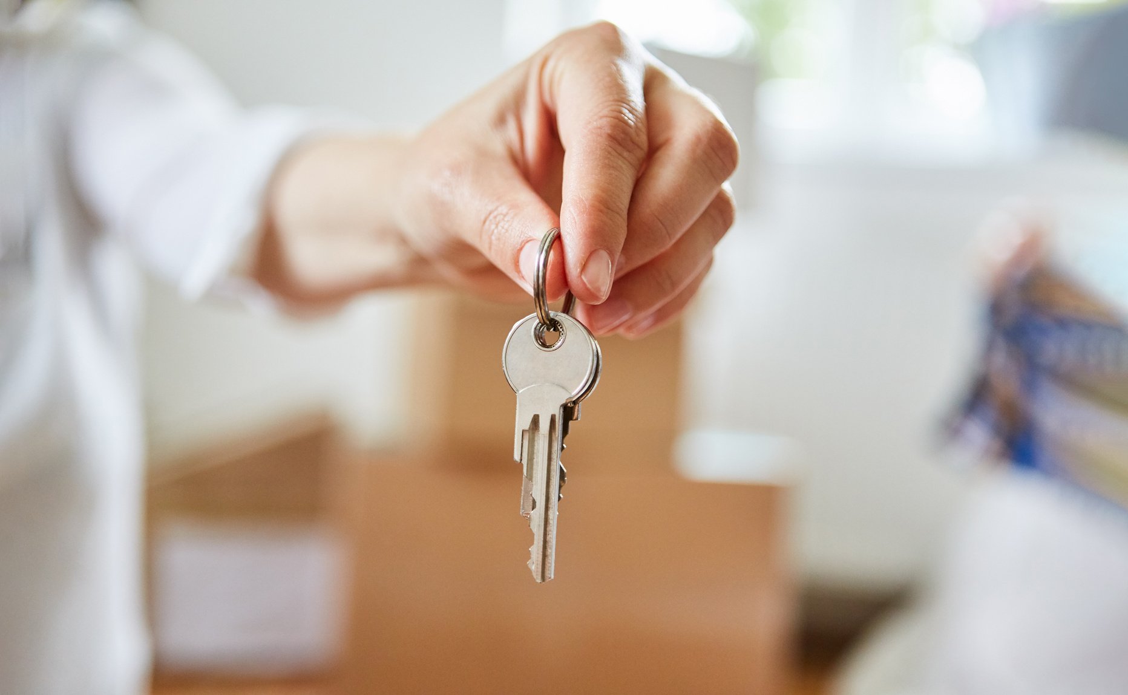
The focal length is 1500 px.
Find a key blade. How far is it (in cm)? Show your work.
Position in the image: (545, 496)
Endpoints: (540, 582), (549, 413)
Size in pixels = sqrt((549 - 540)^2 + (582 - 413)^2) = 169 px
Actual size: about 3.6 cm
Depth = focal length * actual size / size in pixels = 1500 * 3.6 / 169 = 32.0 cm
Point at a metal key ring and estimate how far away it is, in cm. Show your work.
Position in the image: (543, 283)
Endpoints: (546, 231), (548, 328)
Size in pixels = sqrt((548 - 546)^2 + (328 - 231)^2) = 97 px
Actual size: about 2.0 cm
Depth = focal length * actual size / size in pixels = 1500 * 2.0 / 97 = 30.9 cm
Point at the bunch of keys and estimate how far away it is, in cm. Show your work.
Position in the image: (545, 404)
Endpoints: (538, 580), (555, 228)
Size in pixels = sqrt((555 - 538)^2 + (580 - 228)^2) = 352 px
Actual size: about 7.5 cm
Depth = focal length * actual size / size in pixels = 1500 * 7.5 / 352 = 32.0 cm
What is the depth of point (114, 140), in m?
0.450
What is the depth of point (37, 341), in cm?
41.1
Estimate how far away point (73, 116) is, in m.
0.452
